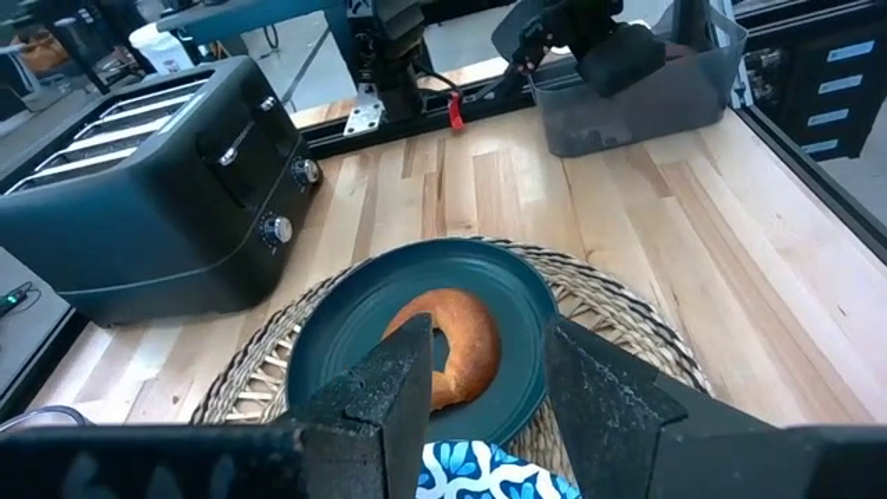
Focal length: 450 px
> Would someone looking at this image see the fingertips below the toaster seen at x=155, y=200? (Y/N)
Y.
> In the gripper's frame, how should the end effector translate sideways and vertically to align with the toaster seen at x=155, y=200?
It's 0.245 metres to the left and 0.026 metres down in the gripper's frame.
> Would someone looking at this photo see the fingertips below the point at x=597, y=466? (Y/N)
N.
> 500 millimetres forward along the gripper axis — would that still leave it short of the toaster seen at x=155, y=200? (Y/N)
N
